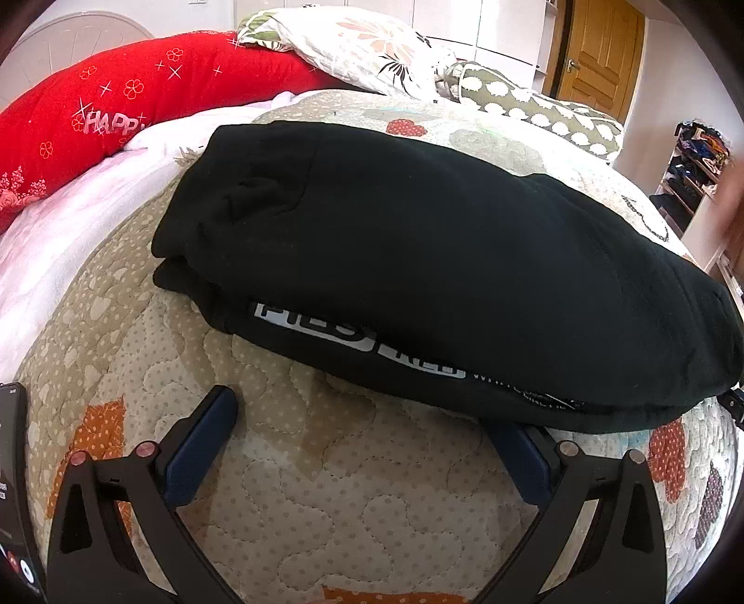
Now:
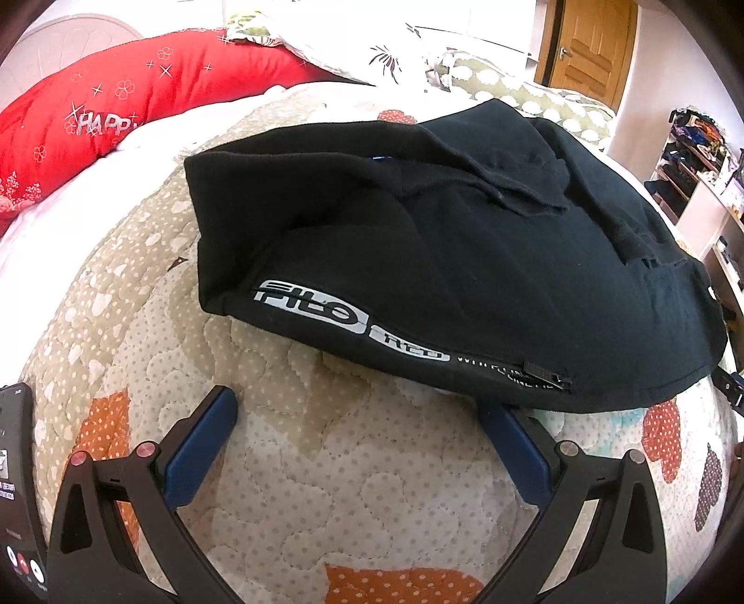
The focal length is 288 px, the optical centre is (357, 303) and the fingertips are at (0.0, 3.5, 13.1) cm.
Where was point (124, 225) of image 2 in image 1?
[126, 227]
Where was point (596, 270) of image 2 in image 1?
[604, 285]
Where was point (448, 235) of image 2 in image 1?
[459, 251]
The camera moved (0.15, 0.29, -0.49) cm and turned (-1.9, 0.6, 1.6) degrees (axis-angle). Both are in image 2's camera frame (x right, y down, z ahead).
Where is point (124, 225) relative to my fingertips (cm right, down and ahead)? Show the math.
Same point in image 1: (126, 227)
Lens distortion: too large to triangulate
Depth: about 16.9 cm
Right of the camera: about -18.9 cm
Down from the camera: about -6.3 cm
From the fingertips = (right, down, depth) - fingertips = (-18.9, -6.3, 16.9) - (0.0, 3.5, 13.1) = (-18.9, -9.8, 3.8) cm
Would closing now pinch that exact spot? no
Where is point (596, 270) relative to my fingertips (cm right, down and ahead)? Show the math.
Same point in image 1: (604, 285)
Lens distortion: too large to triangulate
Depth: about 14.2 cm
Right of the camera: about 16.0 cm
Down from the camera: about -2.2 cm
From the fingertips = (right, down, depth) - fingertips = (16.0, -2.2, 14.2) - (0.0, 3.5, 13.1) = (16.0, -5.7, 1.1) cm
Would closing now pinch that exact spot? no
